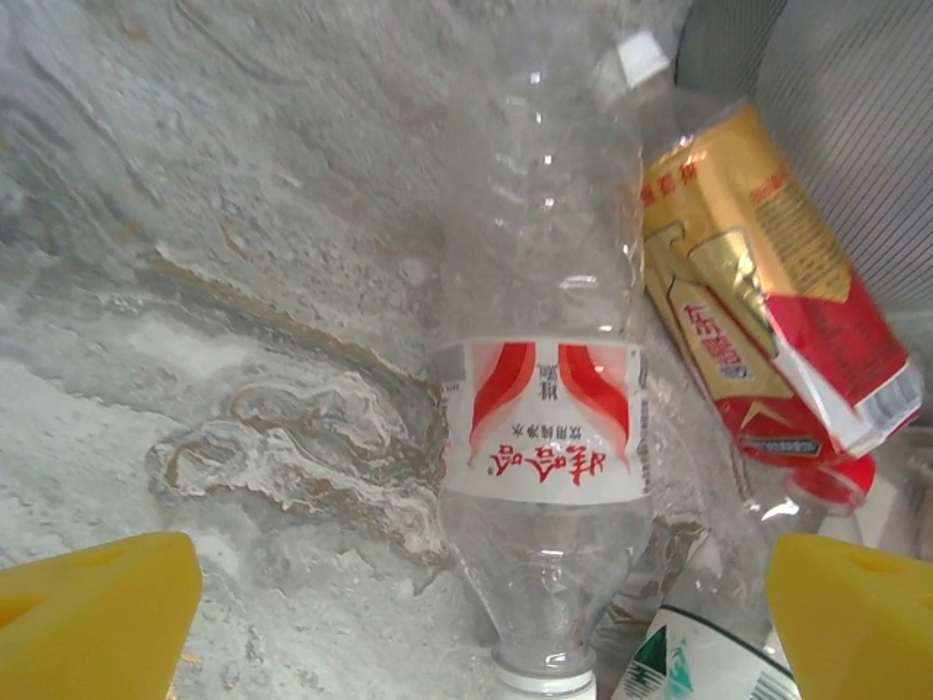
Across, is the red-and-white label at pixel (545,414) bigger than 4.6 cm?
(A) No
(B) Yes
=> B
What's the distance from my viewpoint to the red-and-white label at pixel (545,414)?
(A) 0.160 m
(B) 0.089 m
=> A
